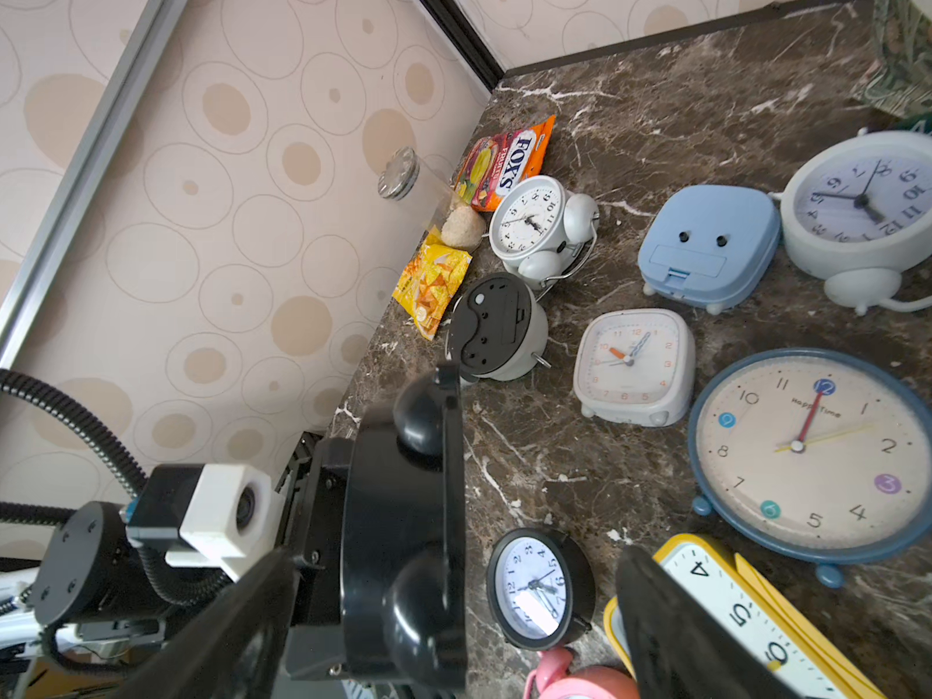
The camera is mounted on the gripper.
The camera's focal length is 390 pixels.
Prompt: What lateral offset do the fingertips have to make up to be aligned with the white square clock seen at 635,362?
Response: Right 15.5 cm

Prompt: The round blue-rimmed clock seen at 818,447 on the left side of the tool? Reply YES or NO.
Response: NO

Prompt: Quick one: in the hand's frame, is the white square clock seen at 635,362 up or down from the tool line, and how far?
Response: Down 7.4 cm

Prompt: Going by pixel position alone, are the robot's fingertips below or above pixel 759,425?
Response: Below

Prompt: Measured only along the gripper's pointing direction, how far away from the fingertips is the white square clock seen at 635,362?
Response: 23.4 cm

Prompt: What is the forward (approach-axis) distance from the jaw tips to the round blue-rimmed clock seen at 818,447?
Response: 13.3 cm

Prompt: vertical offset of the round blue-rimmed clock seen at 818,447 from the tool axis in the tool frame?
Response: Down 7.5 cm

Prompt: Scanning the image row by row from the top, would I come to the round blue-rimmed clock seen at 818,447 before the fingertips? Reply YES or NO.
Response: YES

